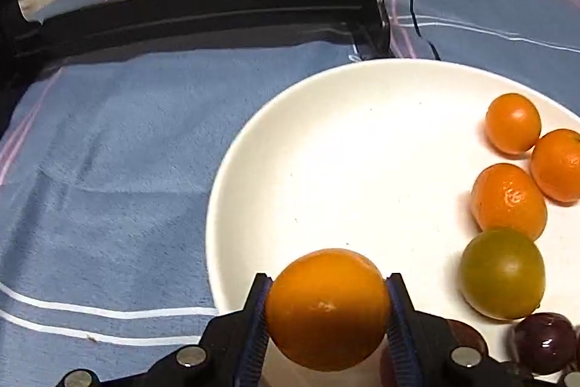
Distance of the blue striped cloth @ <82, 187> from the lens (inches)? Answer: 7.9
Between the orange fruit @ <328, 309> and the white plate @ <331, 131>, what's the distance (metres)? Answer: 0.138
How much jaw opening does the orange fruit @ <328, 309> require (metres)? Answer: 0.034
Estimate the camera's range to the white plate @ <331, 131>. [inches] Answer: 8.5
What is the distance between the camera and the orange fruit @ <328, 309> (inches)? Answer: 3.7
